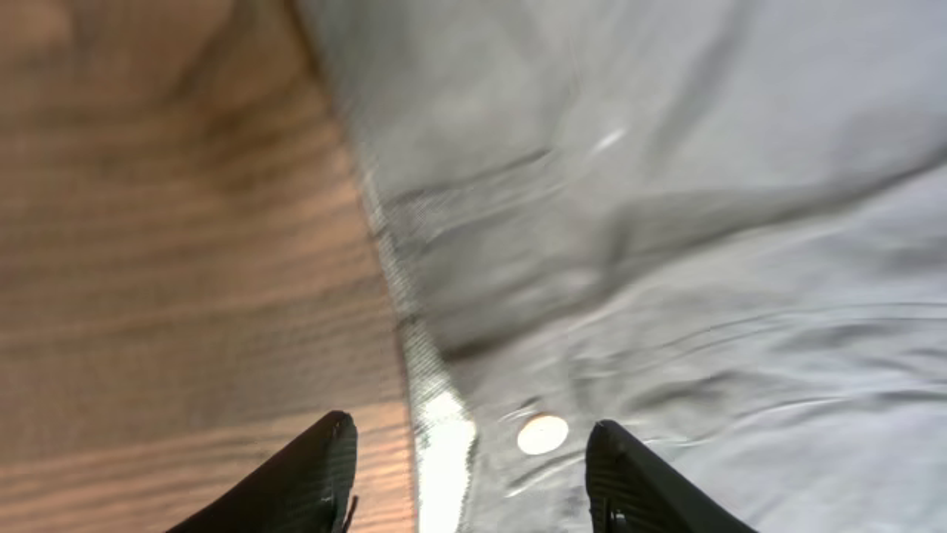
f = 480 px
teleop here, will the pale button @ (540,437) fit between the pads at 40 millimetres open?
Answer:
Yes
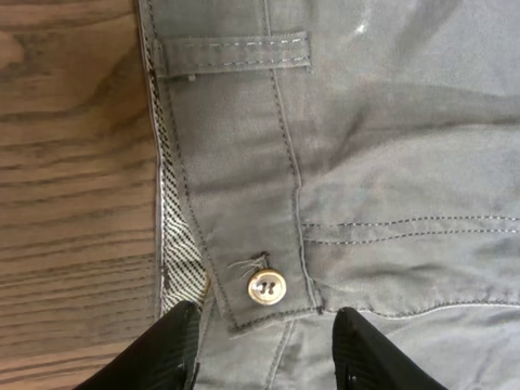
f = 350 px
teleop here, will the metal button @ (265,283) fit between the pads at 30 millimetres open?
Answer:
Yes
